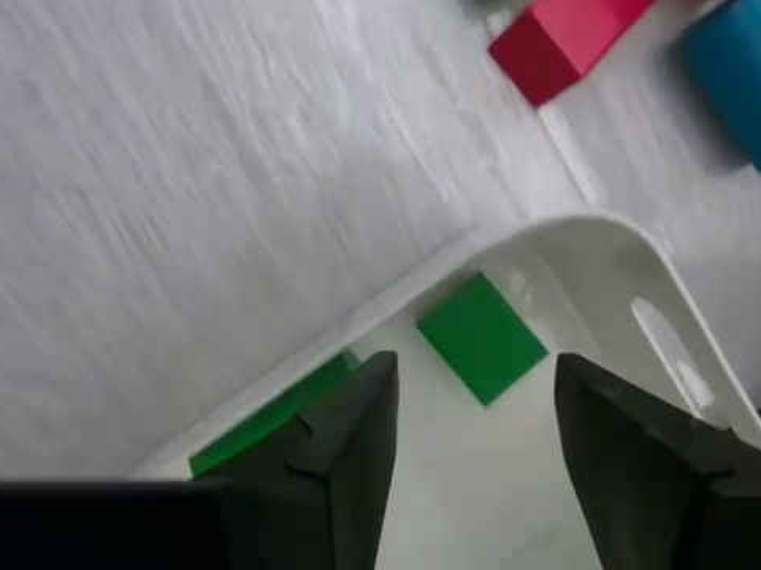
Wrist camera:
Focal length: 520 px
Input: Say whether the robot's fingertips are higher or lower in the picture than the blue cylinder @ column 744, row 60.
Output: Lower.
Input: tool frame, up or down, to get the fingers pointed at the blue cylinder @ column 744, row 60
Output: Up.
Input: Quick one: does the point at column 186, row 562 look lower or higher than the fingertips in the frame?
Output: Lower.
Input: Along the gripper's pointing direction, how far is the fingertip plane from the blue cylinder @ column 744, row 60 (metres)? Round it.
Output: 0.10 m.
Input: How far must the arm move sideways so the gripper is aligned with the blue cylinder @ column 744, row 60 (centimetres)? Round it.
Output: Right 10 cm.
